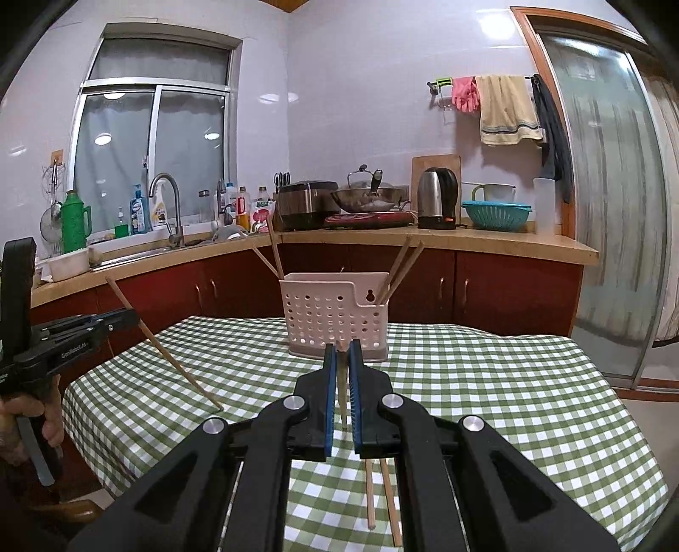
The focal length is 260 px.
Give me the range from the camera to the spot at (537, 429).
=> Around 22.0 centimetres.
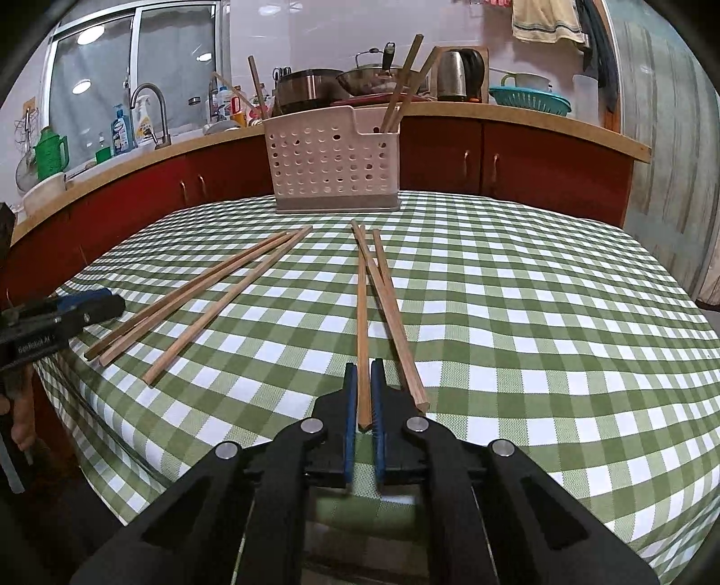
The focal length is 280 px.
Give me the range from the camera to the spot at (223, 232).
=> Around 34.1 centimetres.
